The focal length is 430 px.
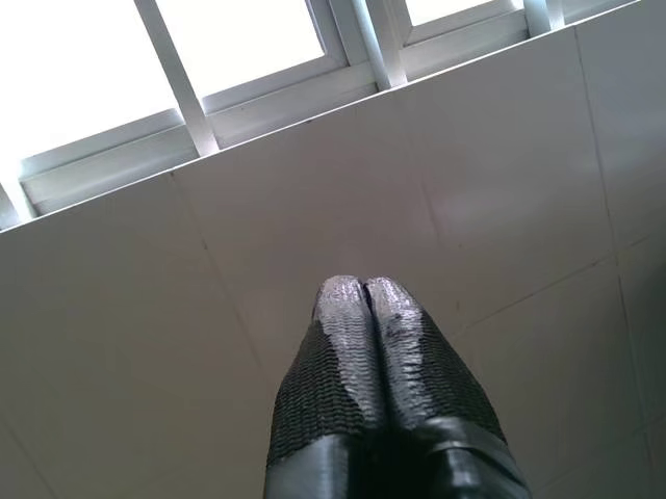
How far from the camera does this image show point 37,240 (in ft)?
0.98

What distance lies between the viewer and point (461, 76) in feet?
1.18

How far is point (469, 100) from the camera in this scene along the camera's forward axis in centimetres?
36.6

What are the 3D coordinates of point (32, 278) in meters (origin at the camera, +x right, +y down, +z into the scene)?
(-0.219, 0.020, 0.303)

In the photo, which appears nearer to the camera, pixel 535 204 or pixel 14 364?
pixel 14 364

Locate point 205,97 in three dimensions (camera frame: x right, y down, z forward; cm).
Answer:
(-12.2, -14.2, 39.1)

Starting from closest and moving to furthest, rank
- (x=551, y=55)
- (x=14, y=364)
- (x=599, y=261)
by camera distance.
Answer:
(x=14, y=364) < (x=551, y=55) < (x=599, y=261)

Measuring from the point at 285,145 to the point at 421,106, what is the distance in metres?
0.12

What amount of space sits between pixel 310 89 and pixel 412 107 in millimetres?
111

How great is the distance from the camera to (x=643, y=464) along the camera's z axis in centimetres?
51.4

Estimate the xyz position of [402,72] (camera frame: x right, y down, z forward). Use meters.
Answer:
(0.062, -0.169, 0.398)

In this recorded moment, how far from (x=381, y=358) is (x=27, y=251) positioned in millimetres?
324

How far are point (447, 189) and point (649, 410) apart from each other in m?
0.39

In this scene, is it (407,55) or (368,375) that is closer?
(368,375)

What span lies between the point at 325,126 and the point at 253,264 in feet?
0.41

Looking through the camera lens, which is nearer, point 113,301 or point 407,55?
point 113,301

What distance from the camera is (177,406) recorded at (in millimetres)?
349

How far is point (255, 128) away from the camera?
0.40 m

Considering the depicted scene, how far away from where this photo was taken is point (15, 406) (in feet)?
1.04

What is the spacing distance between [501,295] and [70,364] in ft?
1.24

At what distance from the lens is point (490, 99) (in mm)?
371

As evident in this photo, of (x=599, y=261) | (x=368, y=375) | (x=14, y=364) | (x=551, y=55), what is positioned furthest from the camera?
(x=599, y=261)

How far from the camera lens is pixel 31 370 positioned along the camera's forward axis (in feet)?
1.03
